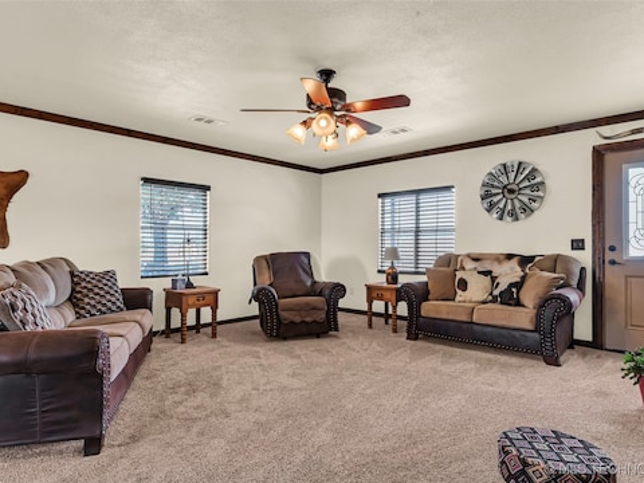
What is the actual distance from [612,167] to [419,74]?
8.18 feet

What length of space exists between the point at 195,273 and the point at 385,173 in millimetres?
3047

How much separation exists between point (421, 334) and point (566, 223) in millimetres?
1972

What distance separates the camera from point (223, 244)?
569cm

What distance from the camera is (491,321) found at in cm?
411

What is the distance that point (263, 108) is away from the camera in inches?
155

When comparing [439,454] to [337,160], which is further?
[337,160]

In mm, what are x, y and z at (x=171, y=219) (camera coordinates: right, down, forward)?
(-1848, -271, 5197)

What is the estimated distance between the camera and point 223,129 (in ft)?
15.5

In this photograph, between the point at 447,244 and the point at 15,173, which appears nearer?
the point at 15,173

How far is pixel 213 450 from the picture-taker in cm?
222

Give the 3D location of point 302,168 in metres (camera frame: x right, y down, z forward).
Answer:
(-0.31, -1.17, 6.79)

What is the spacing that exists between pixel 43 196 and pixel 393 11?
367 cm

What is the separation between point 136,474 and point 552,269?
13.4 feet

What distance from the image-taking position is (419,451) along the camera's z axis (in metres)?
2.21

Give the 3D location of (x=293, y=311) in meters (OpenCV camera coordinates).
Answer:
(-0.32, 0.77, 4.67)

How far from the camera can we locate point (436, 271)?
4.84 metres

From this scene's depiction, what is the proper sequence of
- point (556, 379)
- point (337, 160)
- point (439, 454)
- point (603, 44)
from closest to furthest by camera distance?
point (439, 454) < point (603, 44) < point (556, 379) < point (337, 160)

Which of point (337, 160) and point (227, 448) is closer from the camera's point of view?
point (227, 448)

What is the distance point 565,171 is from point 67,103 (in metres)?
5.03

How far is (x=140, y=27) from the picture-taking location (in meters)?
2.50

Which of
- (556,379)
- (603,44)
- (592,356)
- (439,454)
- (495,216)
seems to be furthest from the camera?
(495,216)

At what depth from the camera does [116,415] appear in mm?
2630
